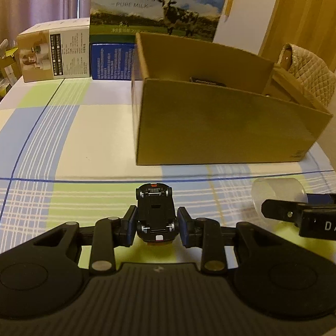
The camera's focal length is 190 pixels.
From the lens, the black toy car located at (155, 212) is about fifteen centimetres away.
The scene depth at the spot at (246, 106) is twenty centimetres.
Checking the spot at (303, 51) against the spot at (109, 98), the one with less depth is the spot at (109, 98).
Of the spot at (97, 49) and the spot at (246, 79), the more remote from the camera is the spot at (246, 79).
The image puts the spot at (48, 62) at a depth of thirty-three centimetres.
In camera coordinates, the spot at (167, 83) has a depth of seventeen centimetres.
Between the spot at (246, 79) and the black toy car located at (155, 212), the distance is forty centimetres.
